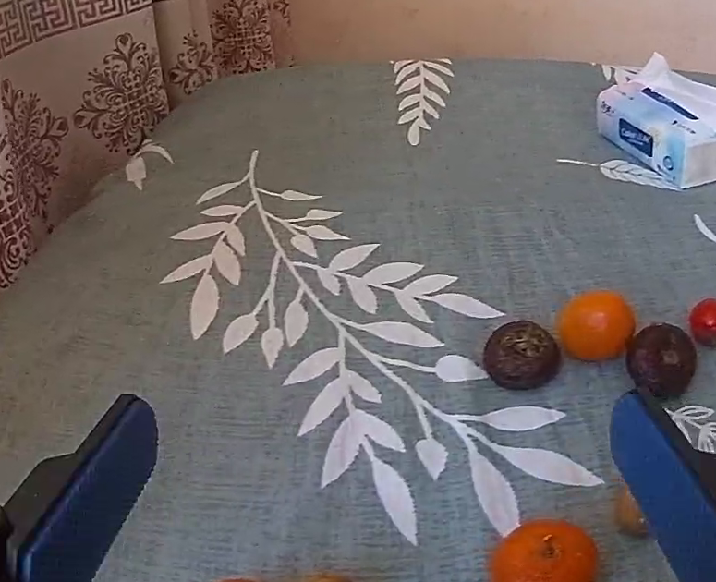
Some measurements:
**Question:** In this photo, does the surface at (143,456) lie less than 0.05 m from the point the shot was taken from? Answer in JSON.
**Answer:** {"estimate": false}

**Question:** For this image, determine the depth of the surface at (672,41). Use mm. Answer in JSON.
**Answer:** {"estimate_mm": 1060}

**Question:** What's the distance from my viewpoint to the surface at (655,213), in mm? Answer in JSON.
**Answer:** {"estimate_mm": 386}

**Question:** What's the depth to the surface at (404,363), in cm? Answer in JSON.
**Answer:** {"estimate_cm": 29.8}

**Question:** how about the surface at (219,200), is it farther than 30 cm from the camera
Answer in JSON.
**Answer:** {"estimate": true}

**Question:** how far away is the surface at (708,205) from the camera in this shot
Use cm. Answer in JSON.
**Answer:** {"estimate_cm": 38.8}

